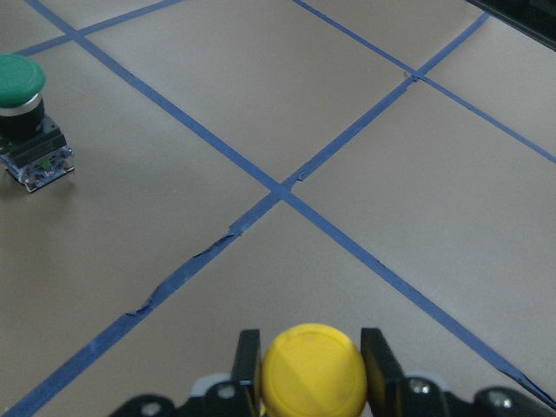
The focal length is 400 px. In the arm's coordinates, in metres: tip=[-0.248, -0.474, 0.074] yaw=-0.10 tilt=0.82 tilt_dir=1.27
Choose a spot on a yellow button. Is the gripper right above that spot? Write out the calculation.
Yellow button: at (314, 367)
Going straight down, the gripper lands at: (276, 403)
Error right in the picture: about -0.007 m, after correcting for the viewing angle (in raw pixels, the point is right of the landing spot)
Error up in the picture: about -0.015 m, after correcting for the viewing angle (in raw pixels, the point is above the landing spot)
Picture right, in the arm's axes = (cos(yaw), sin(yaw)) = (cos(-0.10), sin(-0.10)) = (0.995, -0.100)
Picture up, in the arm's axes = (-sin(yaw), cos(yaw)) = (0.100, 0.995)
Move = error right * picture right + error up * picture up = -0.007 * (0.995, -0.100) + (-0.015) * (0.100, 0.995) = (-0.008, -0.014) m
New position = tip + move = (-0.248, -0.474) + (-0.008, -0.014) = (-0.256, -0.488) m
Distance to move = sqrt((-0.008)^2 + (-0.014)^2) = 0.016 m
Lined up (within 0.02 m)? 0.016 < 0.02, so yes
